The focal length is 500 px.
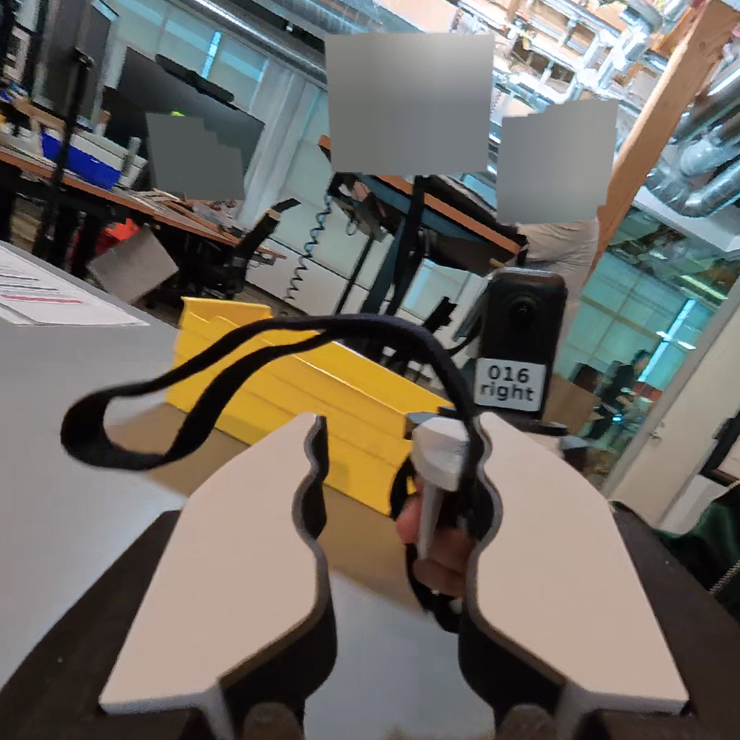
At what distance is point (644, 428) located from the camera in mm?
3707

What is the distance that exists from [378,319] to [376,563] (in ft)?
0.91

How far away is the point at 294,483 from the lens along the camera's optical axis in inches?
3.84

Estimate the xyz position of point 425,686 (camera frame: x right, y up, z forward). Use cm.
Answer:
(3.3, -18.8, 26.6)

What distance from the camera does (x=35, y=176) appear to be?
7.874ft

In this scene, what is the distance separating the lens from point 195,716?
57 millimetres

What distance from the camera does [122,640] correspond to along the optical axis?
6.6 cm

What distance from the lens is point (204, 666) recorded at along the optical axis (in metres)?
0.06

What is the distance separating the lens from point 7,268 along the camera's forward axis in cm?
68.0

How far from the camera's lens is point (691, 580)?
2.75 inches

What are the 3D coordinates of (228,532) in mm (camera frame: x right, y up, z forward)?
(-24, -29, 86)

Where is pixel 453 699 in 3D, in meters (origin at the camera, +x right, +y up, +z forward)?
(0.050, -0.197, 0.266)

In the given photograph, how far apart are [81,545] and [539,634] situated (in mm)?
277

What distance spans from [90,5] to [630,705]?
1.92 m

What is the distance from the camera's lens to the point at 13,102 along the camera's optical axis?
93.41 inches
